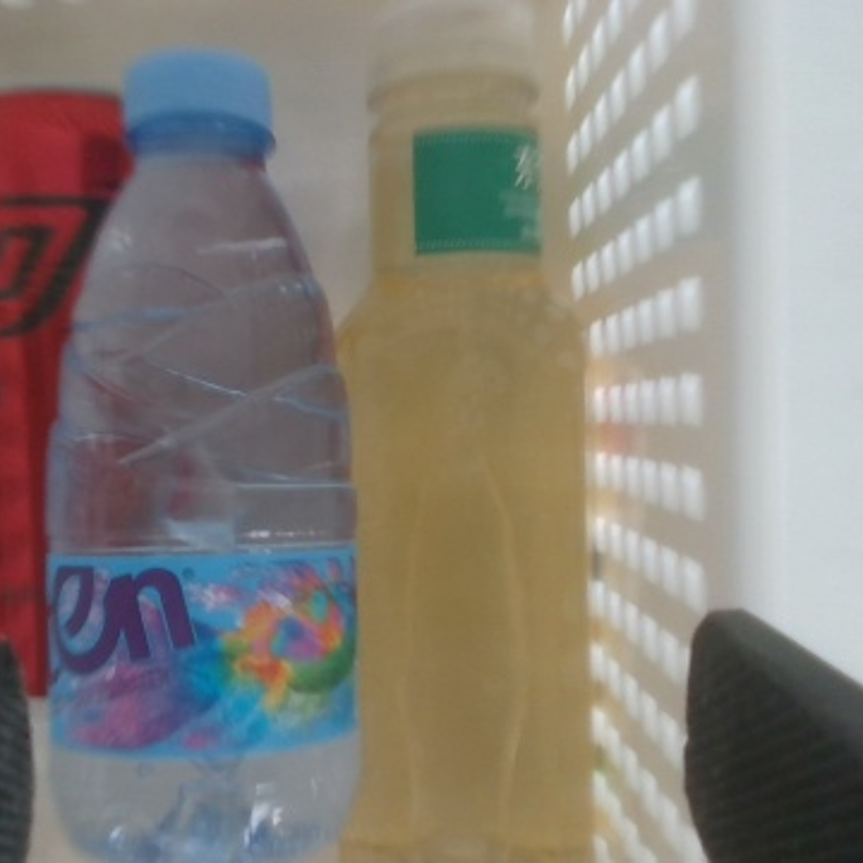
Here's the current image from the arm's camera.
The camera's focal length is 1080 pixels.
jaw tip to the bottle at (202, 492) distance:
9.2 centimeters
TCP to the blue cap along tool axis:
12.7 centimeters
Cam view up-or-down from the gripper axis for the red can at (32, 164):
Up
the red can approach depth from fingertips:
15.1 centimeters
